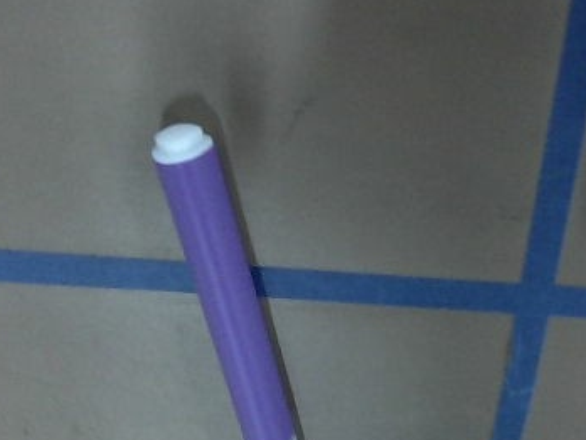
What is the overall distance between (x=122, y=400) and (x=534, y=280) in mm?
128

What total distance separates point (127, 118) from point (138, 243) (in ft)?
0.117

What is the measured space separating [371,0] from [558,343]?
11.5 centimetres

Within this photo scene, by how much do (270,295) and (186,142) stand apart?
5.4cm

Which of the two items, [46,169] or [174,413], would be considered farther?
[174,413]

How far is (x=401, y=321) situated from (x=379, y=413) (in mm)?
34

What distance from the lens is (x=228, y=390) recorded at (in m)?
0.237

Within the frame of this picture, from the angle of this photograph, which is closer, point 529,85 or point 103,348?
point 529,85

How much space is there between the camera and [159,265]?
0.221 metres

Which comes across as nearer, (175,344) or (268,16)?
(268,16)

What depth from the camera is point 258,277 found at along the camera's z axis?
0.729 feet

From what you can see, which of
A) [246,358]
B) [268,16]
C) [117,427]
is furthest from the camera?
[117,427]

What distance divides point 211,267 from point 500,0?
0.330 ft

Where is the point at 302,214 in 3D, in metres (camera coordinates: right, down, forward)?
(0.003, -0.001, 0.214)

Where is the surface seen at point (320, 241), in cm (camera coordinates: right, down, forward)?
(0.8, 0.6, 21.7)

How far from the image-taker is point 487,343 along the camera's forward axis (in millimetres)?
230

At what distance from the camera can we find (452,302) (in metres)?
0.224

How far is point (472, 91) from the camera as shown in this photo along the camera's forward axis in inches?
7.84

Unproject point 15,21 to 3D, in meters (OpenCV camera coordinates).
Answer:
(-0.067, -0.048, 0.194)

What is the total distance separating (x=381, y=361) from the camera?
0.764 feet

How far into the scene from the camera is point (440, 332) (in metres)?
0.229

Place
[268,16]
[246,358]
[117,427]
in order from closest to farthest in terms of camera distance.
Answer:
1. [268,16]
2. [246,358]
3. [117,427]

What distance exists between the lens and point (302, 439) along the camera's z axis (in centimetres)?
24.5
